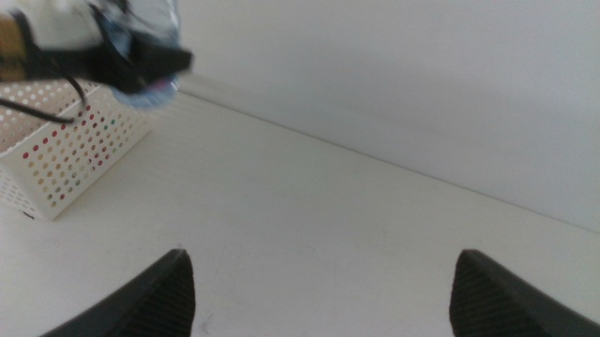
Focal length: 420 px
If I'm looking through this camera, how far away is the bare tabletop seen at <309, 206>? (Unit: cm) Roughly 64.1 cm
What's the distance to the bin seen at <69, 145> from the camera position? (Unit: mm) Roughly 590 mm
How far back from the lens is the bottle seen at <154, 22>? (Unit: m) Roughly 0.377 m
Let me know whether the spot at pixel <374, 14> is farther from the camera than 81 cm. Nope
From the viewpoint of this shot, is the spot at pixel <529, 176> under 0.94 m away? Yep
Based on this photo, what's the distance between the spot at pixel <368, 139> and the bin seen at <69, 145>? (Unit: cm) Roughly 45.0 cm
